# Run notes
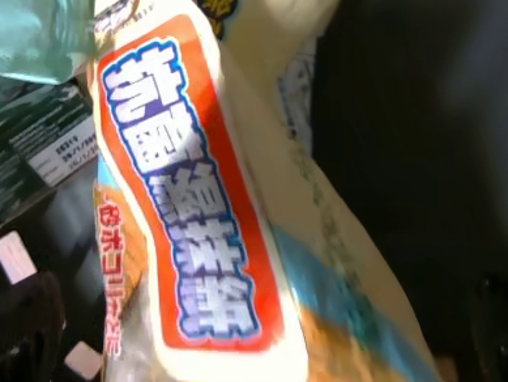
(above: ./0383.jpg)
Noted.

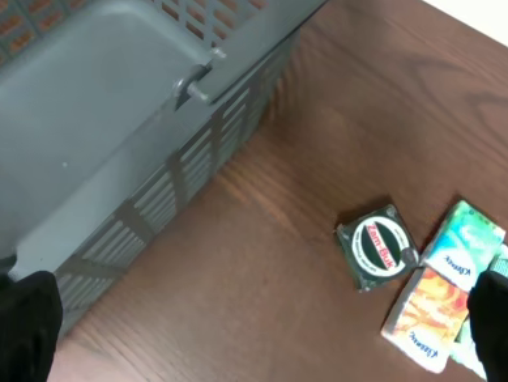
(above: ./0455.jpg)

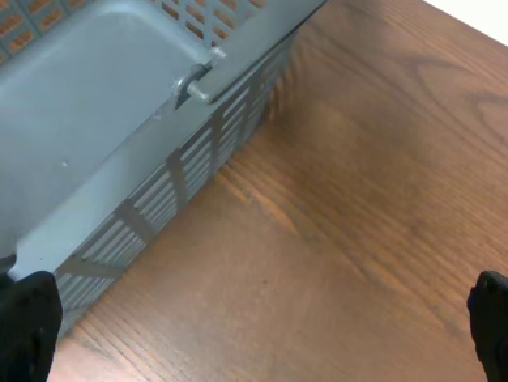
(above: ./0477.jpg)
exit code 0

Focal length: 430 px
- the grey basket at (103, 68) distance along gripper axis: 36.4 cm
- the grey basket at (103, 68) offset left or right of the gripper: Left 16.7 cm
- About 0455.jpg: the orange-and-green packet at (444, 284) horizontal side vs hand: Right
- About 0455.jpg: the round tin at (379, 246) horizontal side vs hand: Right
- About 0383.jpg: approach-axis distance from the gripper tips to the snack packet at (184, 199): 2.3 cm
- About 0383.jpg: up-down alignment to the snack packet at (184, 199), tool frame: Up 1.1 cm
